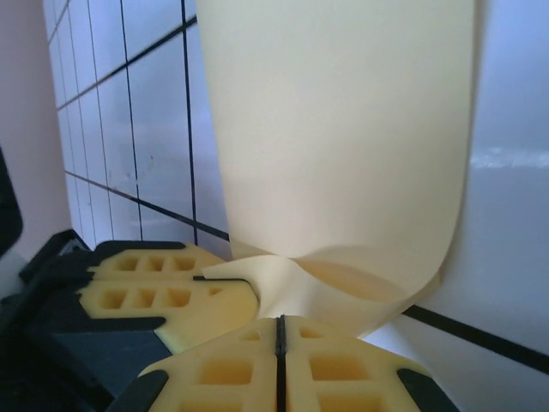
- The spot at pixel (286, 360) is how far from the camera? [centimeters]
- Roughly 6.7 centimetres
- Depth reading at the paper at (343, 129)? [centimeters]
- Roughly 9.8 centimetres
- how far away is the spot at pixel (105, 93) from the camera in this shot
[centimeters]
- Roughly 30.2 centimetres
